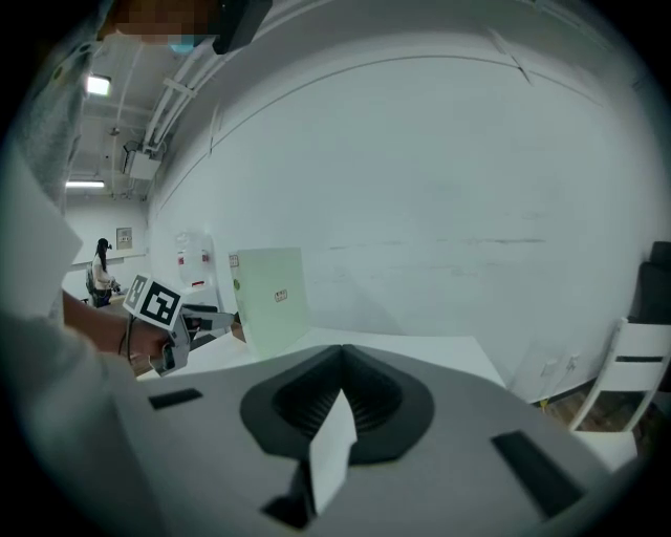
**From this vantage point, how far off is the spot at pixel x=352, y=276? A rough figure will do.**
28 inches

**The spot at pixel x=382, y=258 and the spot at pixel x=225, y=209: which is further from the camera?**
the spot at pixel x=225, y=209

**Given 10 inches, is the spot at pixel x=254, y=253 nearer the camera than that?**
no

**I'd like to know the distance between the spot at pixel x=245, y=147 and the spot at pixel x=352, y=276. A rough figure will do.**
46 inches

